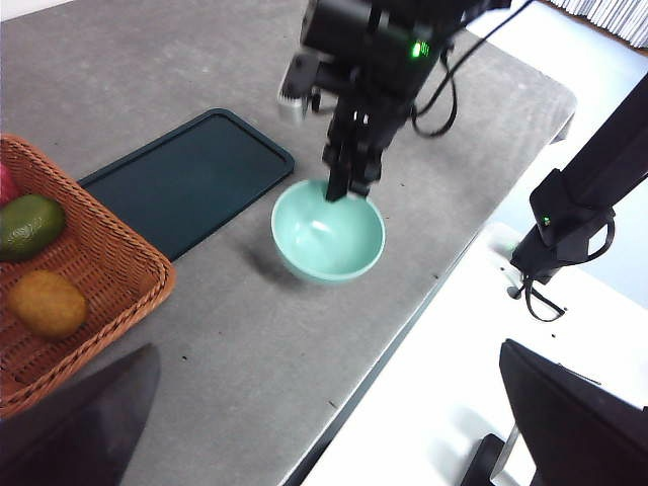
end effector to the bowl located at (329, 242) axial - 40.8 centimetres
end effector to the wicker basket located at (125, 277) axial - 34.2 centimetres
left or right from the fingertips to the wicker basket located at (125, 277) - left
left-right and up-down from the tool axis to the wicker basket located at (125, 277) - left: 22.1 centimetres / down: 13.5 centimetres
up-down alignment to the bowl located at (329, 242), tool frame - down: 11.9 centimetres
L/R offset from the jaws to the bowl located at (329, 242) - left: 0.4 centimetres
